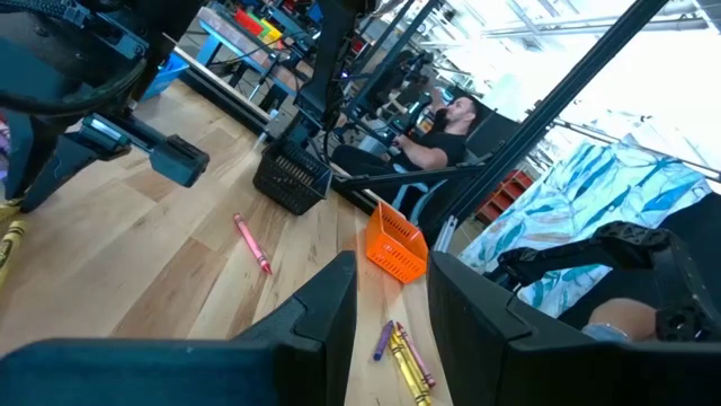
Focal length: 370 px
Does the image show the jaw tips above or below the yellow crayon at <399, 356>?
above

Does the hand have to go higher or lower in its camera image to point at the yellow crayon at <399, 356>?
down

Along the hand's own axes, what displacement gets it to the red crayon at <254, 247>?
left 5.4 inches, down 5.2 inches, forward 11.0 inches

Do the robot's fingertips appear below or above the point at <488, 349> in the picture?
above

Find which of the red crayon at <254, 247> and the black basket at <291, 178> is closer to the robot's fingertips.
the red crayon

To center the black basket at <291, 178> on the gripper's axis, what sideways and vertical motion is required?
left 4.6 inches, down 3.5 inches

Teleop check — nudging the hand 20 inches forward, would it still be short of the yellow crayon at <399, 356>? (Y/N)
N

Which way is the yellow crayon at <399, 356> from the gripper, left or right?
right

